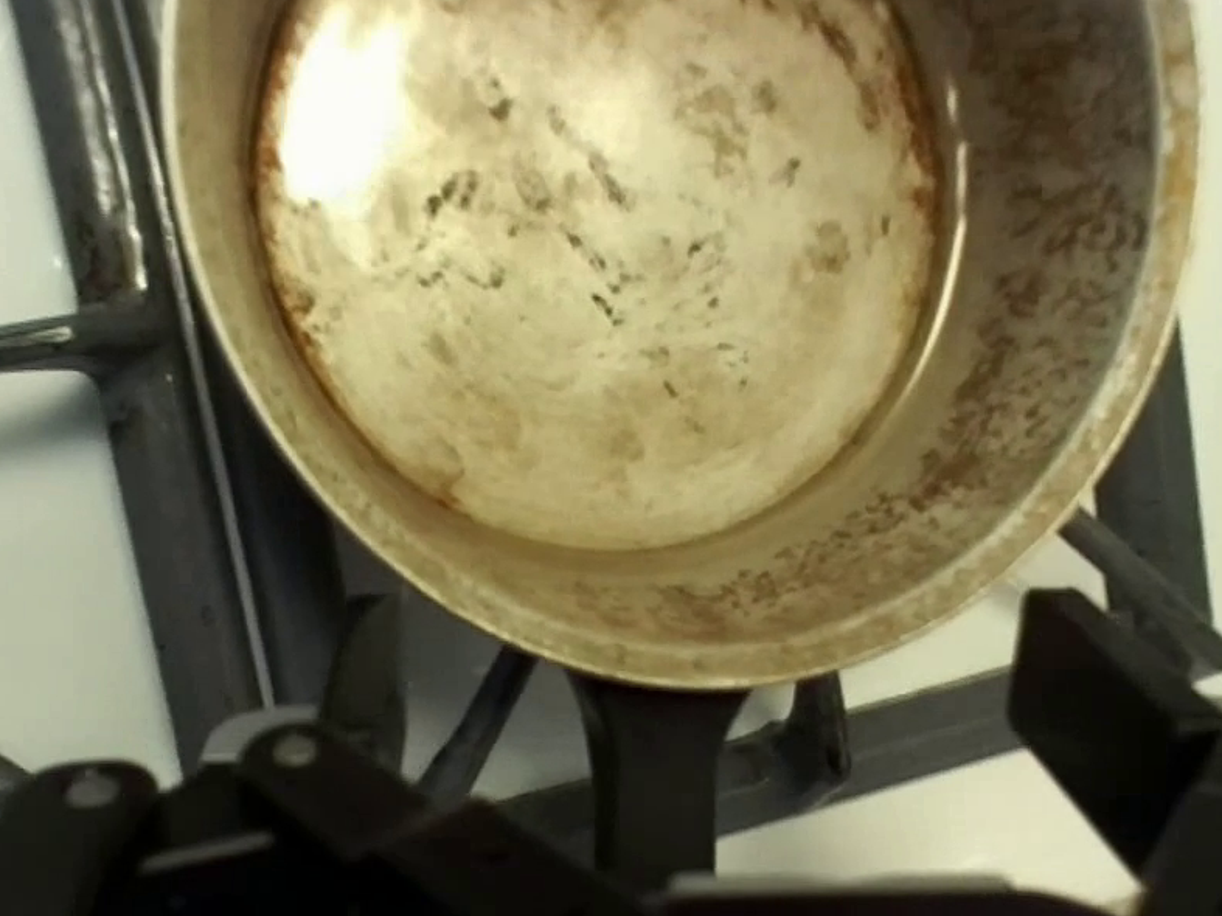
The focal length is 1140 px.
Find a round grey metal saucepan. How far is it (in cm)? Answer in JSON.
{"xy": [685, 208], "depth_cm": 21.2}
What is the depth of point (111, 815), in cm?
10.3
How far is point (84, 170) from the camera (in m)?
0.215
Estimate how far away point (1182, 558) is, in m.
0.269
